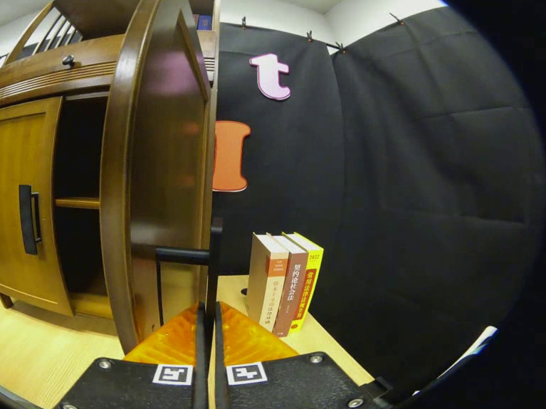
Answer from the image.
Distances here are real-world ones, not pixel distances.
pixel (255, 353) / pixel (96, 270) distance: 70.5 cm
pixel (96, 270) depth: 51.9 cm
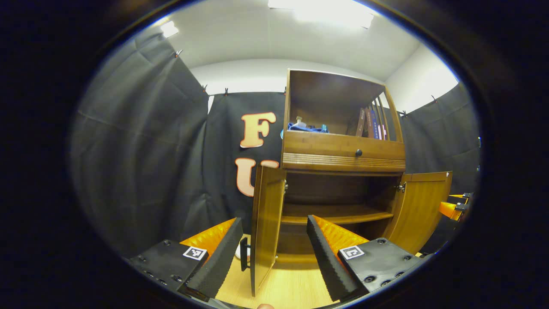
pixel (307, 160) / pixel (308, 170) distance: 3.7 cm
pixel (220, 107) depth: 108.6 cm
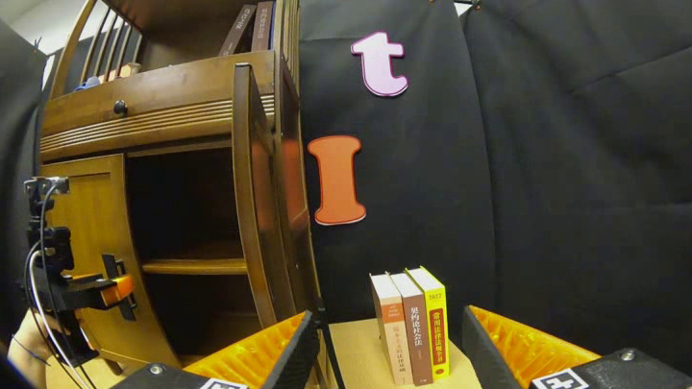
pixel (196, 94) / pixel (215, 268) distance: 32.6 cm
pixel (446, 3) depth: 110.1 cm
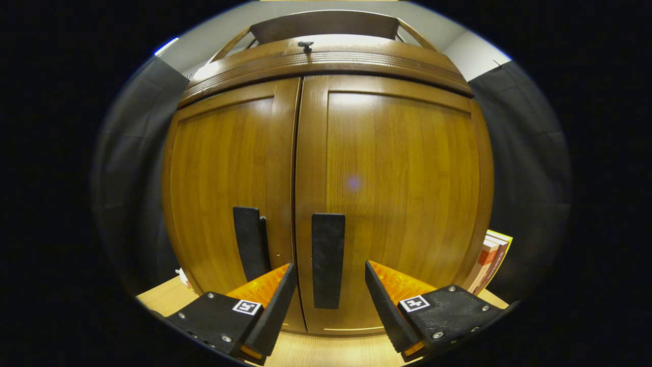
pixel (219, 197) / pixel (343, 213) distance: 17.1 cm
pixel (237, 298) depth: 7.2 cm
